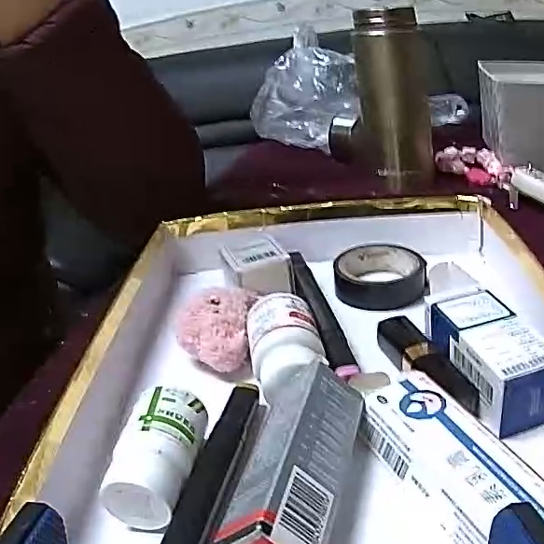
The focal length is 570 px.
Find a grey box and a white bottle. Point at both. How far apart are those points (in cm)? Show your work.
Grey box: at (298, 471), depth ≈ 19.0 cm
White bottle: at (158, 457), depth ≈ 21.0 cm
Gap in the image plane ≈ 5.1 cm
Depth gap = 21.0 − 19.0 = 2.0 cm
Distance = √(gap in the image plane² + depth gap²) = √(5.1² + 2.0²) = 5.5 cm
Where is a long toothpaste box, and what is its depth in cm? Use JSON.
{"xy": [466, 462], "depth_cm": 19.9}
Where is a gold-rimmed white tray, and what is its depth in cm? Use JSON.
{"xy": [83, 406], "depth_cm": 24.7}
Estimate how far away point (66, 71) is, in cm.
33.8
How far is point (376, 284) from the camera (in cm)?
32.3
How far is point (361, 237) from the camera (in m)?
0.386
